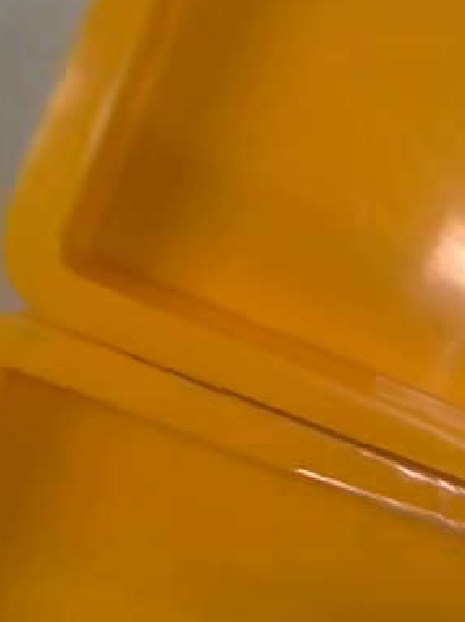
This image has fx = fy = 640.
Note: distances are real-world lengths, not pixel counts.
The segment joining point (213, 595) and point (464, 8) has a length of 258 mm.
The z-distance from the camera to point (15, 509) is 245 mm.
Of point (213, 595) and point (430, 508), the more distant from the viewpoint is point (213, 595).
